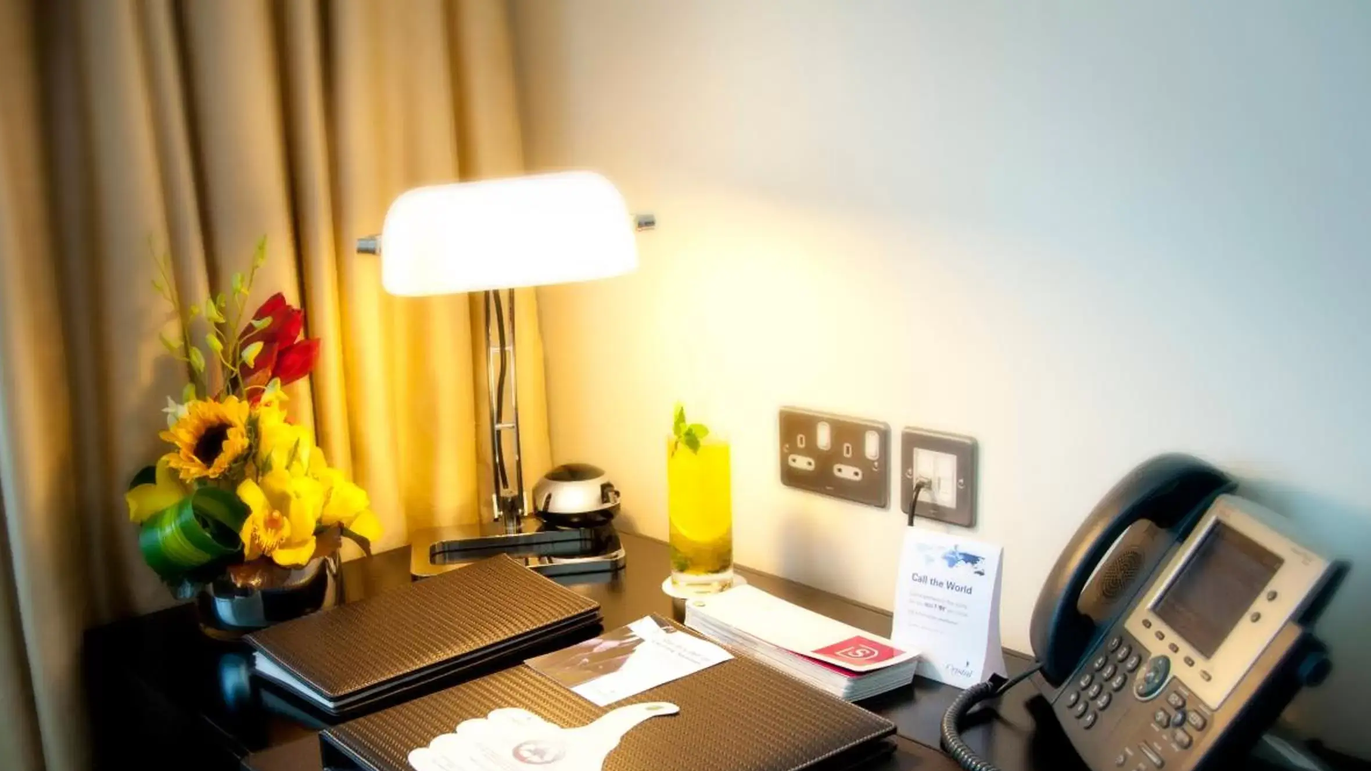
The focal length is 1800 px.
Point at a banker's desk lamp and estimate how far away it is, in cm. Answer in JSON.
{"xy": [500, 267], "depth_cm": 154.6}
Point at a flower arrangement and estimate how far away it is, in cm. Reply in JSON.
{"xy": [240, 452], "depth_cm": 155.6}
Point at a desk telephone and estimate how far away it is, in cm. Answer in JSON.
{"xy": [1166, 644], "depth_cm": 122.5}
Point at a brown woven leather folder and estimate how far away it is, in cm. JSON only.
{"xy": [655, 767], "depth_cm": 126.2}
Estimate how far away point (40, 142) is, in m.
1.603
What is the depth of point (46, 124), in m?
1.610
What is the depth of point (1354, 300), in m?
1.218
